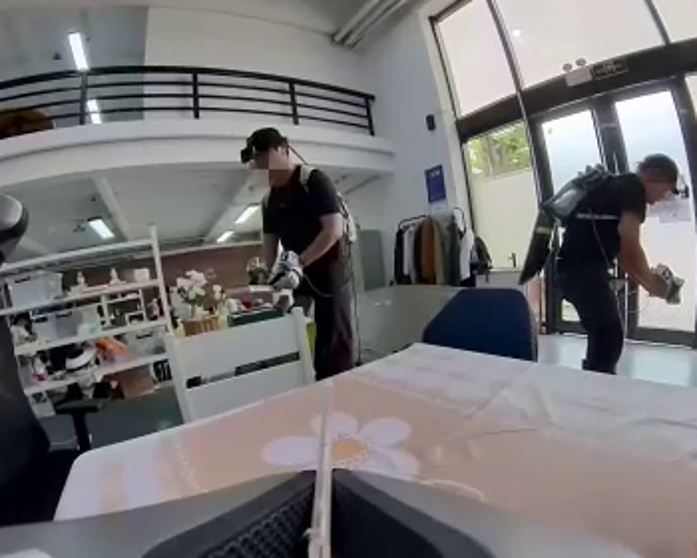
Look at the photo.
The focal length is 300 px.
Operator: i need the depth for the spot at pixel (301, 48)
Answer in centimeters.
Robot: around 402.3 cm
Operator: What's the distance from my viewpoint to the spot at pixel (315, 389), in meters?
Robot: around 0.493 m
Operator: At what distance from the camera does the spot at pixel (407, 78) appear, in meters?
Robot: around 3.946 m
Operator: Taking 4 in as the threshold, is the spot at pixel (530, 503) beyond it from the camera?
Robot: yes
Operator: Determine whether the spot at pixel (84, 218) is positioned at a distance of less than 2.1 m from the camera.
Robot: no
